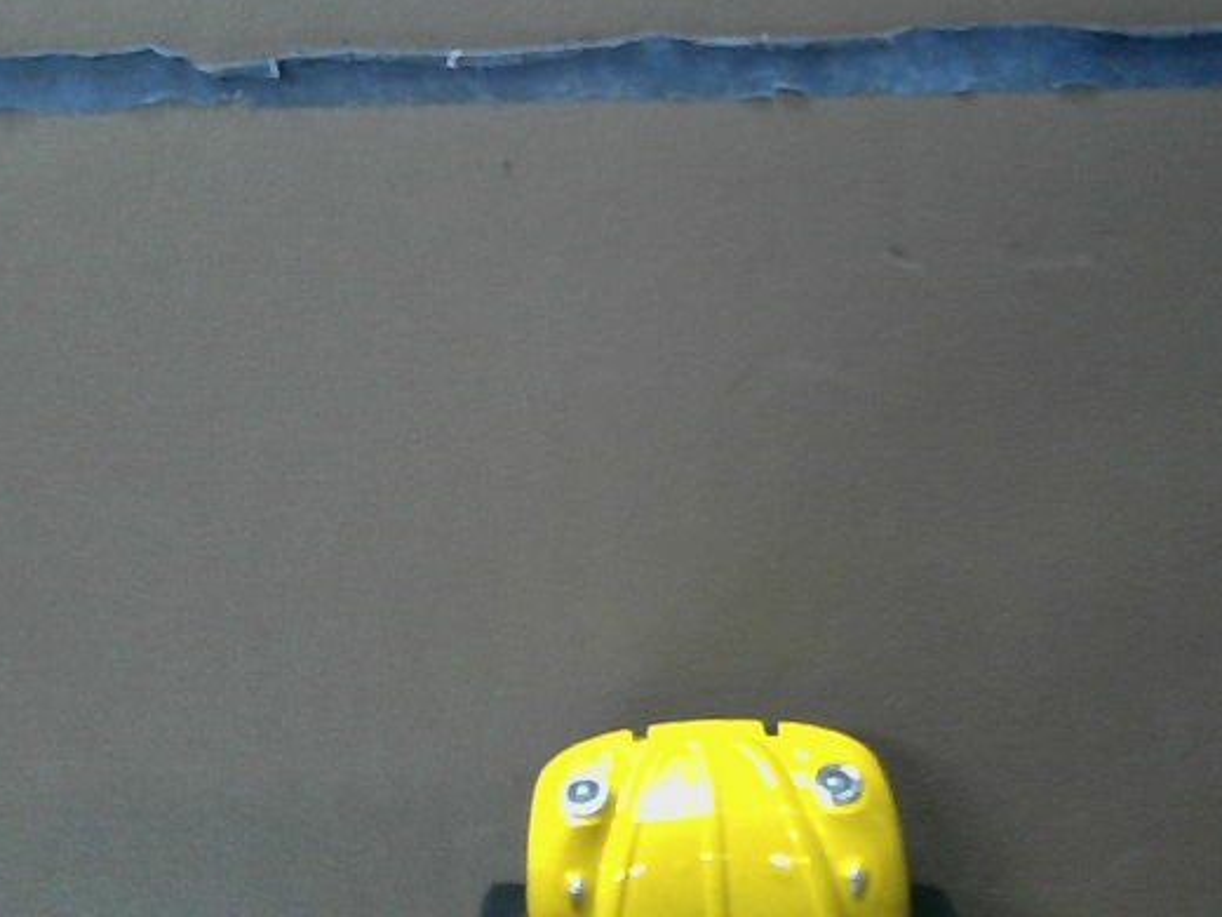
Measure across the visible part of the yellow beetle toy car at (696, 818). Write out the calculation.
Real size ≈ 4.4 cm
Edge pixels: (529, 818), (896, 818)
Size in the image = 896 - 529 = 367 px
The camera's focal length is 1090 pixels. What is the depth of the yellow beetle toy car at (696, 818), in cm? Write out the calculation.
Depth = focal length * real size / size in the image = 1090 * 4.4 / 367 = 13.1 cm
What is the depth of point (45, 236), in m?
0.162
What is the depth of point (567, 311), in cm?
15.9
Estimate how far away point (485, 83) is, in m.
0.160
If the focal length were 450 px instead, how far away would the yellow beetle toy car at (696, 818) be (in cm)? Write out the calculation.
Depth = focal length * real size / size in the image = 450 * 4.4 / 367 = 5.4 cm
